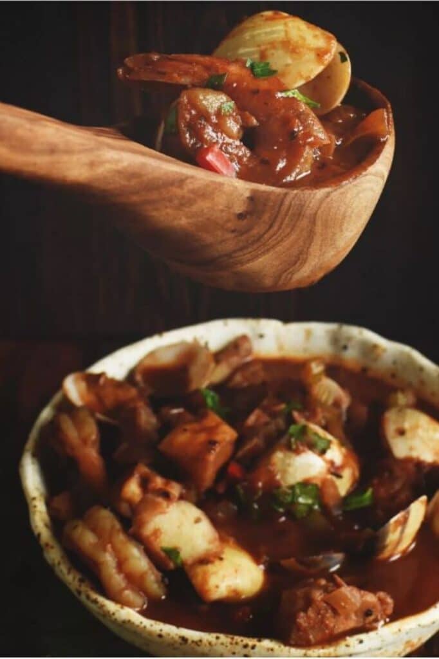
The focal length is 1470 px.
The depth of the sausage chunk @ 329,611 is 46.2 cm.
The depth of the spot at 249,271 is 44.2 cm.
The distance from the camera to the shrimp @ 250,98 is 42.0 cm.
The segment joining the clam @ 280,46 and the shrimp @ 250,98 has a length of 2.2 cm.
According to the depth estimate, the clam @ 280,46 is 43.1 cm from the camera.
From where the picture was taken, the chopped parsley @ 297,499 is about 50.5 cm away.
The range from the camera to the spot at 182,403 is 56.1 cm.
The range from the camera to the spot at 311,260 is 44.5 cm.
